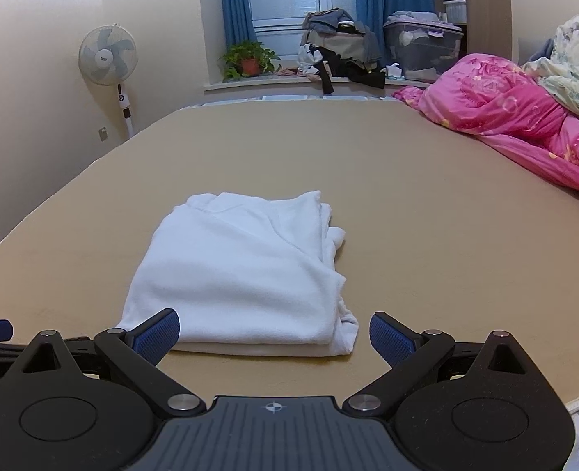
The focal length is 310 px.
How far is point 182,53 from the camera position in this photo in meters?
1.825

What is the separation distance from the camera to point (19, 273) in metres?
0.401

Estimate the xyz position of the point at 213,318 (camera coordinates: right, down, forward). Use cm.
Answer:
(-7.5, 8.1, 28.8)

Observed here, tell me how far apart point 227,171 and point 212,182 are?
0.190ft

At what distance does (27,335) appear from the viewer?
0.289 metres

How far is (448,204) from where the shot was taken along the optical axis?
52.8 centimetres

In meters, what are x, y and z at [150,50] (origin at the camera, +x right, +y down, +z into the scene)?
(-0.988, -1.347, 1.767)

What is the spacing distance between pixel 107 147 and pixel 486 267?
2.416 metres

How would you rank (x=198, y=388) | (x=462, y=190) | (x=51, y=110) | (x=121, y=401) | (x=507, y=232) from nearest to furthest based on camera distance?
1. (x=121, y=401)
2. (x=198, y=388)
3. (x=507, y=232)
4. (x=462, y=190)
5. (x=51, y=110)

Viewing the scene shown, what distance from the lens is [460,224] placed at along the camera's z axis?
1.539 feet

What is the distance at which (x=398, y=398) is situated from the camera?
0.059 m

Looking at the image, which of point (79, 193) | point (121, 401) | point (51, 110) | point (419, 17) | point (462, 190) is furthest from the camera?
point (419, 17)

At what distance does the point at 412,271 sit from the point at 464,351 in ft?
1.042

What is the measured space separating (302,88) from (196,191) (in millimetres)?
1670

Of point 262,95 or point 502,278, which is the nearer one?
point 502,278

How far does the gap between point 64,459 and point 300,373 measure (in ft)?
0.850

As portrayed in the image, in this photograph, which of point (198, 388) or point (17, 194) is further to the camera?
point (17, 194)

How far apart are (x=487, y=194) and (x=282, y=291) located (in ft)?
1.768

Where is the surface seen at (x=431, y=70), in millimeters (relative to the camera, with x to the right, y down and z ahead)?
(1030, -1181, 1807)

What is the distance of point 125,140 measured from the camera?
81.90 inches

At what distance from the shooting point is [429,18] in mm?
1681

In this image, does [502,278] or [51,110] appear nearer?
[502,278]

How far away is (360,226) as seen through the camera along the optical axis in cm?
47.7
